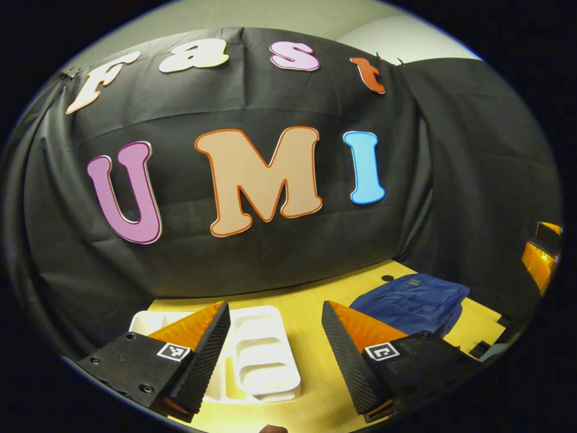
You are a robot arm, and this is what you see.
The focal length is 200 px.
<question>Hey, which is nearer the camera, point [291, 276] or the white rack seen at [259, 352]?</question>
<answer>white rack seen at [259, 352]</answer>
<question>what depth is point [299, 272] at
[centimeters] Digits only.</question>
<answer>66.4</answer>
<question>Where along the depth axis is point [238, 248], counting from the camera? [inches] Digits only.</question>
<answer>22.3</answer>
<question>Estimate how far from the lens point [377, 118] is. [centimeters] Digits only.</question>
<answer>61.9</answer>
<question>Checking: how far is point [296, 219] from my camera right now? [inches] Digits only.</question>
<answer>23.7</answer>
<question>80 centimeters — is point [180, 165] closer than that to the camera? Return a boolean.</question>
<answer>true</answer>
